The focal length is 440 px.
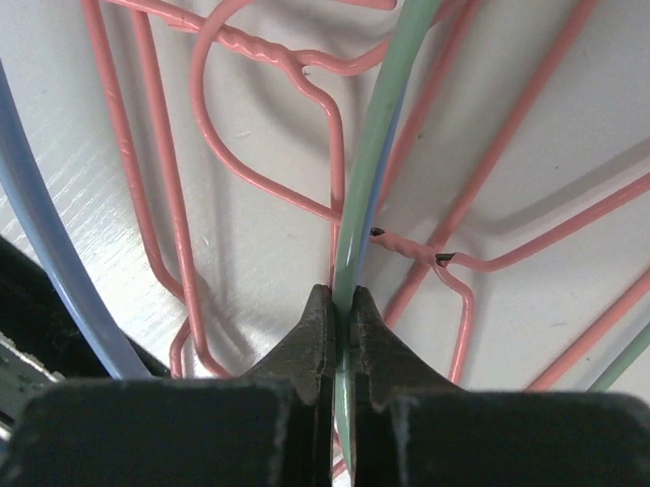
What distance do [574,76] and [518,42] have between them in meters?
0.019

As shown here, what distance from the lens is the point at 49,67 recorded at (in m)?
0.134

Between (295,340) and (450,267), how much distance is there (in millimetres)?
71

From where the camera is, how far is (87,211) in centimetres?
15.5

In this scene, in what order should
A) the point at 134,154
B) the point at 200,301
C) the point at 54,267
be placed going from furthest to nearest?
the point at 200,301 > the point at 134,154 > the point at 54,267

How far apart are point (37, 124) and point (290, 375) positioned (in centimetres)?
12.3

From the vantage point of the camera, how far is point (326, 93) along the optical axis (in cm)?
12.7

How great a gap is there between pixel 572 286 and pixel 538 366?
3.6 cm

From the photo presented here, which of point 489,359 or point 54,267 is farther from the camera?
point 489,359

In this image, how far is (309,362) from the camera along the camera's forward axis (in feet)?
0.274

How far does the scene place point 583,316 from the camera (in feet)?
0.484

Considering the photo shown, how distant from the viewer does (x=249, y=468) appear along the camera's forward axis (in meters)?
0.030

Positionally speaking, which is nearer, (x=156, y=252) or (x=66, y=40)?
(x=66, y=40)

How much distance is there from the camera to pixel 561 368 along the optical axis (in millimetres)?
158

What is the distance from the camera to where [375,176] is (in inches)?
4.53

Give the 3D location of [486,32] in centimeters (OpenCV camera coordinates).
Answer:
(4.3, -5.6, 11.4)

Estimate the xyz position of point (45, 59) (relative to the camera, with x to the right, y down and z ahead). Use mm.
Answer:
(-83, -55, 133)
